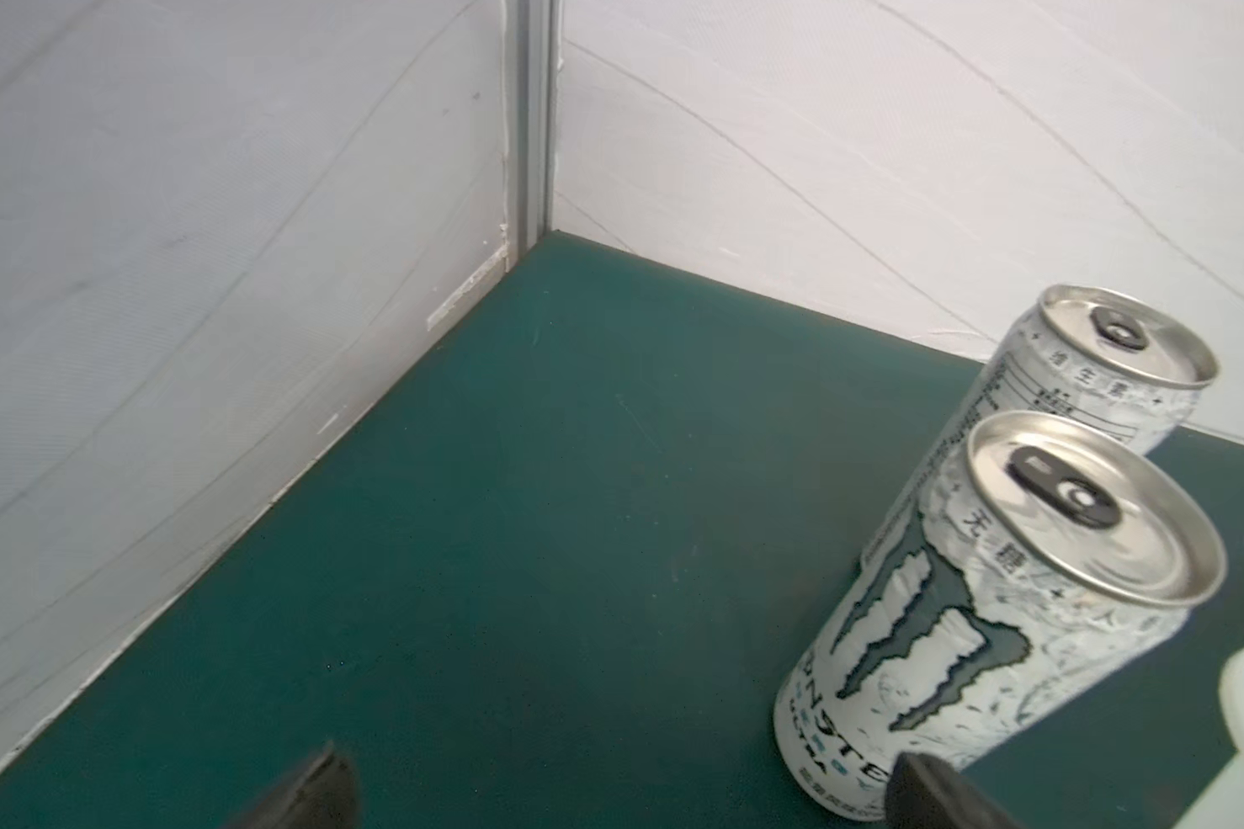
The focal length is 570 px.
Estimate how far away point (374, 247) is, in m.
0.341
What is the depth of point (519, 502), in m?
0.291
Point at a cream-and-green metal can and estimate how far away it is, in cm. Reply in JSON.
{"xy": [1055, 556], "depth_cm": 11.4}
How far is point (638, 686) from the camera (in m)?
0.234
